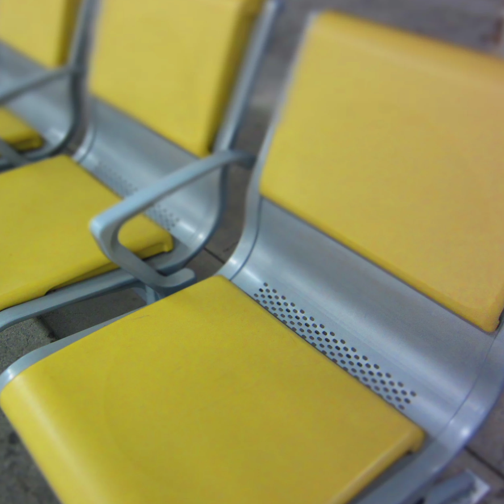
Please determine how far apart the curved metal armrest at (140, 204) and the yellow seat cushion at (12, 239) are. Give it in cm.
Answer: 27.5
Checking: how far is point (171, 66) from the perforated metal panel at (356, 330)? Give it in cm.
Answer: 55.3
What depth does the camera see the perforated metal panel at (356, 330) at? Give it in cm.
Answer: 105.7
